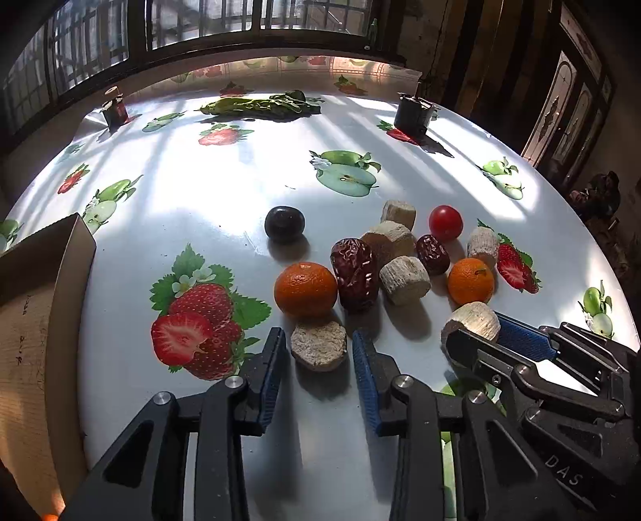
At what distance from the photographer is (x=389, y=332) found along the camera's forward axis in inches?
5.36

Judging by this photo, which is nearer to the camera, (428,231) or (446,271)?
(446,271)

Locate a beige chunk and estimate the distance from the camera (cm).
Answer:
(319, 348), 11.1 cm

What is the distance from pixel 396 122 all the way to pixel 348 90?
21.4 centimetres

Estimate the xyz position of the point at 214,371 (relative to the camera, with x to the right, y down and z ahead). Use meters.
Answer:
(-0.055, 0.053, 0.112)

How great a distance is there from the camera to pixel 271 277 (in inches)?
5.91

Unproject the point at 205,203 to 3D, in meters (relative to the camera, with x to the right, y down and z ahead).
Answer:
(-0.095, -0.055, 0.185)

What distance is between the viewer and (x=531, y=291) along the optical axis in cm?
16.5

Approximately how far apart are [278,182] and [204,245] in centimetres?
8.9

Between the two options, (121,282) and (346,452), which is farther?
(121,282)

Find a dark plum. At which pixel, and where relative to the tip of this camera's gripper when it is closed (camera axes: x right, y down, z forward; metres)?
(284,223), offset (-0.022, -0.065, 0.025)

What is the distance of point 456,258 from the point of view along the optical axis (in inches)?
6.96

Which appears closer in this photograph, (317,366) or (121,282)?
(317,366)

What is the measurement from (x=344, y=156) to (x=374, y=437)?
257mm

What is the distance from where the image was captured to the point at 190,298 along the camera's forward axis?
5.31 inches

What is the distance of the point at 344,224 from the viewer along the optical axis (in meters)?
0.184

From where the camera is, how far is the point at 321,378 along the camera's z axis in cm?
11.7

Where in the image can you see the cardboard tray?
(43, 304)

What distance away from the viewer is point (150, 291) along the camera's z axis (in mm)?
133

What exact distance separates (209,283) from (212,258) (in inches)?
0.77
